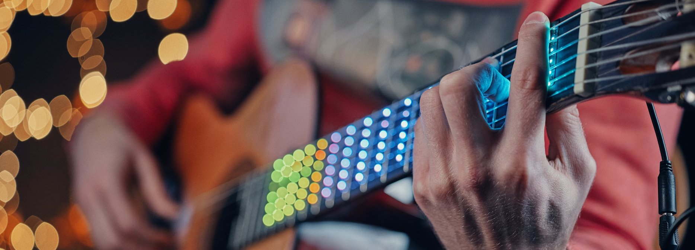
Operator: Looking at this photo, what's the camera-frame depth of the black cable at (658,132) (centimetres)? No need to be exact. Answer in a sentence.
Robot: Looking through the camera, the black cable at (658,132) is about 30 cm away.
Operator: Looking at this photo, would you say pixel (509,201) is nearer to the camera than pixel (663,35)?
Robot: no
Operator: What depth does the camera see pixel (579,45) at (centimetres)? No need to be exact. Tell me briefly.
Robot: Pixel (579,45) sits 26 cm from the camera.
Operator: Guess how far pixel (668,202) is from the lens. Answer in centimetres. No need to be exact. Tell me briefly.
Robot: Pixel (668,202) sits 30 cm from the camera.
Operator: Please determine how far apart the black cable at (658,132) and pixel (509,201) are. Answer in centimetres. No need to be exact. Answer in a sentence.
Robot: The direct distance between the black cable at (658,132) and pixel (509,201) works out to 8 cm.
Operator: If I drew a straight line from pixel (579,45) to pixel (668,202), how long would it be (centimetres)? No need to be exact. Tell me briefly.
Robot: The distance of pixel (579,45) from pixel (668,202) is about 10 cm.
